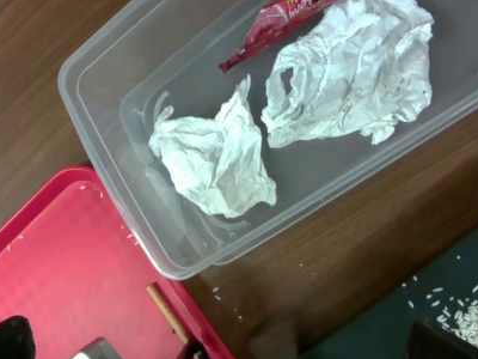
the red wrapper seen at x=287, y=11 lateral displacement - right: 5.4 centimeters
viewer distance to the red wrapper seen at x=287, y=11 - 31.5 centimeters
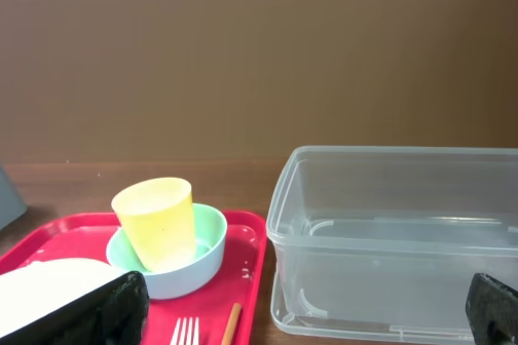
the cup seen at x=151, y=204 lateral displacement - left: 15.6 centimeters
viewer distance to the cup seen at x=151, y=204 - 33.1 centimeters
